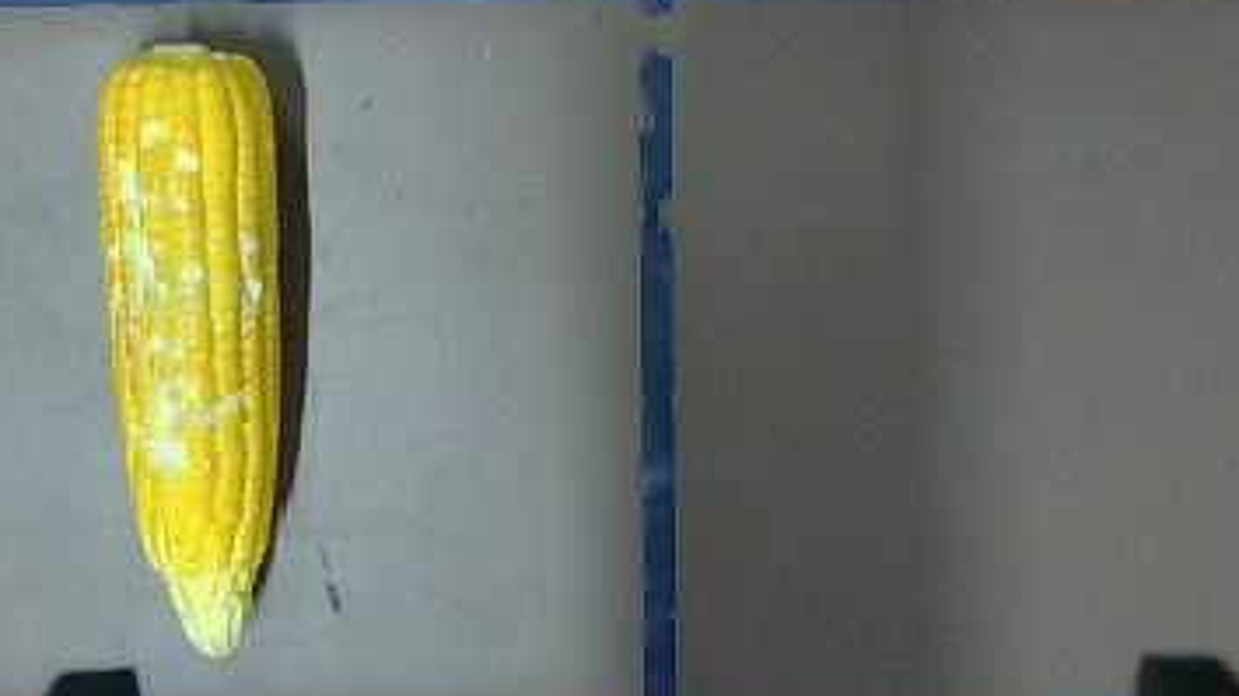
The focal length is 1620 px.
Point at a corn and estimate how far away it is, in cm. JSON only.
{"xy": [190, 211], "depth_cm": 44.7}
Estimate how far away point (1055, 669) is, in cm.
50.6
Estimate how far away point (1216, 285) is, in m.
0.488
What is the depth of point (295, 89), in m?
0.481
